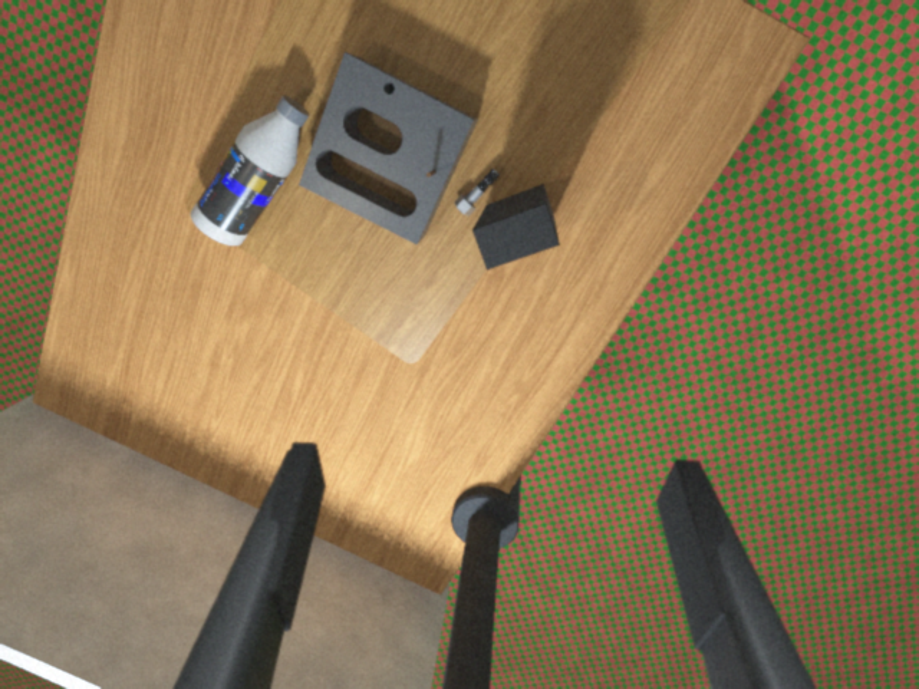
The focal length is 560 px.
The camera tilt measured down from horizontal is 67 degrees.
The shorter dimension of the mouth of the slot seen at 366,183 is 2.9 cm.
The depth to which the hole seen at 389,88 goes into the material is 1.9 cm.
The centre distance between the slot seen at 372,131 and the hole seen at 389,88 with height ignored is 4.1 cm.
